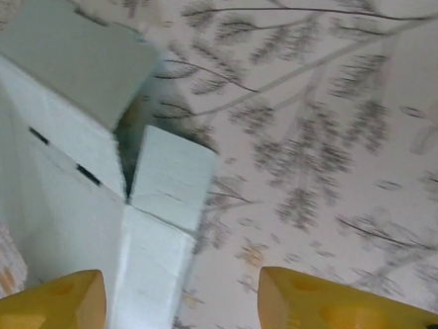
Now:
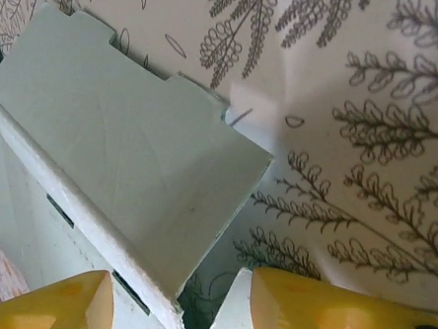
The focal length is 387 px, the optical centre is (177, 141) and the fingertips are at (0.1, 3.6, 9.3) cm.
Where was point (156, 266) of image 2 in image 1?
[102, 118]
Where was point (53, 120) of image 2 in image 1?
[40, 56]
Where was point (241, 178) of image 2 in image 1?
[145, 59]
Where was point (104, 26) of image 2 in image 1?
[70, 3]
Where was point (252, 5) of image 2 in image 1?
out of view
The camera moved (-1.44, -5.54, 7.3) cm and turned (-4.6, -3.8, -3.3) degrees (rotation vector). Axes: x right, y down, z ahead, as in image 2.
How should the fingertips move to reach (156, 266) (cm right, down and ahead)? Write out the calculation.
Match in image 1: (102, 118)
Lens distortion: small
With the camera's turn undone = (102, 118) rotated by (4.6, 3.8, 3.3) degrees = (130, 83)
Parallax in y = 83 - 266 = -183 px
Pixels from centre = 83 - 141 = -58 px
Depth = (focal length × move down - pixels from centre × move ahead) / parallax = (387 × (-5.54) - (-58) × 7.3) / (-183) = (-2143.98 - (-423.4)) / (-183) = -1720.58 / (-183) = 9.4 cm
Right of the camera = (x - centre x) × depth / focal length = (156 - 177) × 9.4 / 387 = -0.5 cm
Down from the camera = (y - centre y) × depth / focal length = (266 - 141) × 9.4 / 387 = 3.0 cm
Offset = (right, down, depth) - fingertips = (-0.5, 3.0, 9.4) - (0.1, 3.6, 9.3) = (-0.6, -0.6, 0.1) cm
Between the fingers? yes
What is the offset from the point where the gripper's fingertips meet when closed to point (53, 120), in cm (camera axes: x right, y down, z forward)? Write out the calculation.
Match in image 1: (40, 56)
Lens distortion: small
With the camera's turn undone = (40, 56) rotated by (4.6, 3.8, 3.3) degrees = (72, 18)
Parallax in y = 18 - 120 = -102 px
Pixels from centre = 18 - 141 = -123 px
Depth = (focal length × move down - pixels from centre × move ahead) / parallax = (387 × (-5.54) - (-123) × 7.3) / (-102) = (-2143.98 - (-897.9)) / (-102) = -1246.08 / (-102) = 12.2 cm
Right of the camera = (x - centre x) × depth / focal length = (53 - 177) × 12.2 / 387 = -3.9 cm
Down from the camera = (y - centre y) × depth / focal length = (120 - 141) × 12.2 / 387 = -0.7 cm
Offset = (right, down, depth) - fingertips = (-3.9, -0.7, 12.2) - (0.1, 3.6, 9.3) = (-4.0, -4.3, 2.9) cm
Between the fingers? no
